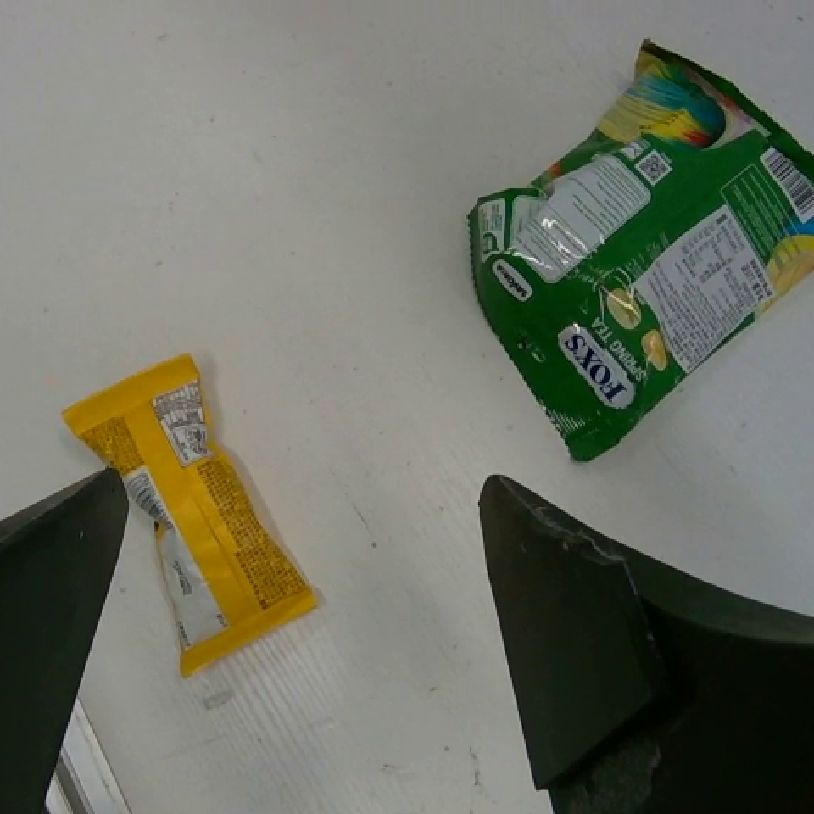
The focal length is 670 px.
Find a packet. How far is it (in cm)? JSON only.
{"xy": [621, 267], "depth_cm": 28.5}
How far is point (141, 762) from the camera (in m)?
0.295
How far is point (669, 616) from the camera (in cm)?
7.3
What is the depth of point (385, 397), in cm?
32.0
